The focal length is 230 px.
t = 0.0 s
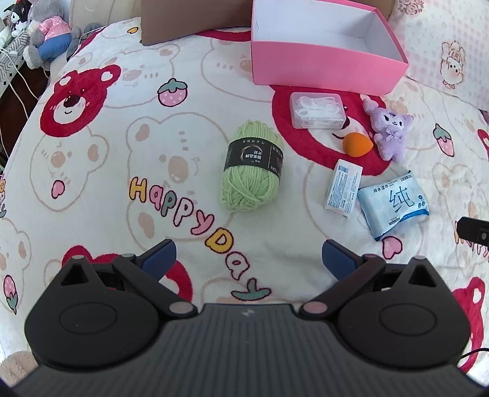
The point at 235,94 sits 370 mm from the camera.
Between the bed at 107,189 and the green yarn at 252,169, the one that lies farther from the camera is the bed.
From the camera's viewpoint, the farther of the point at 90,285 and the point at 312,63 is the point at 312,63.
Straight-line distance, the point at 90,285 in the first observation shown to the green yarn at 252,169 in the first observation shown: 209 mm.
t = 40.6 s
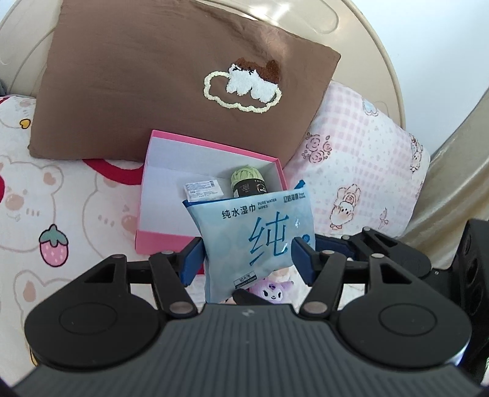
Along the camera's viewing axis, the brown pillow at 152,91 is 370 mm out.
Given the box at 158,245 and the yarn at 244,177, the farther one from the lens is the yarn.
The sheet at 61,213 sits 320 mm from the camera.
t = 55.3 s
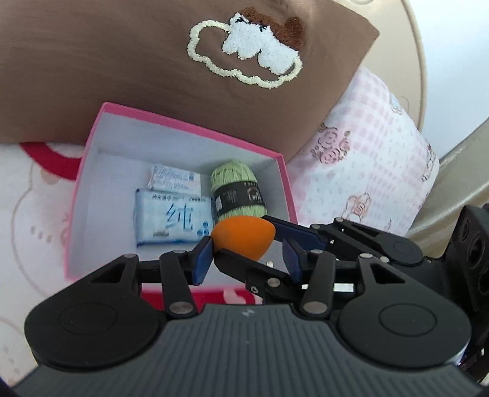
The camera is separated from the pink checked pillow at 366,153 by 419 mm.
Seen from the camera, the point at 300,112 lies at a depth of 336 mm.
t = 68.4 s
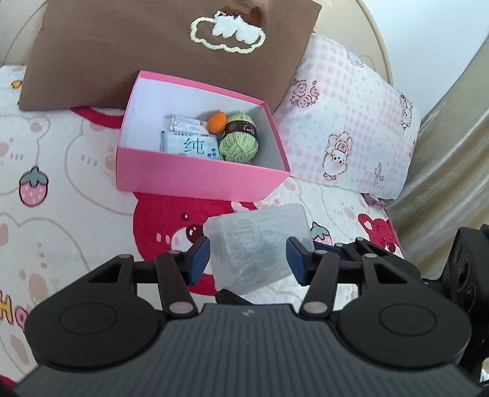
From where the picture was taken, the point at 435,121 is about 774 mm away.
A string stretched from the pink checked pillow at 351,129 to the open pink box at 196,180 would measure 459 mm.
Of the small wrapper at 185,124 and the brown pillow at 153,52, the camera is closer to the brown pillow.
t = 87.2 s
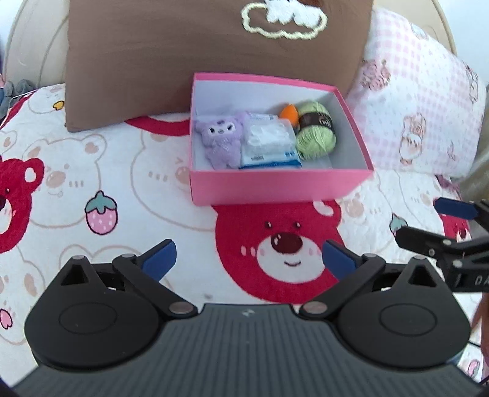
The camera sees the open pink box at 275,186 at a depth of 332 mm.
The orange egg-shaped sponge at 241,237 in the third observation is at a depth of 154 mm.
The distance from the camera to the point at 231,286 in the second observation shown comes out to 152 mm.
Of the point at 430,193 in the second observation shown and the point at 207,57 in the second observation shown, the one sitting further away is the point at 430,193 in the second observation shown.
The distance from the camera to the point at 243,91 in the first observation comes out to 371 mm.
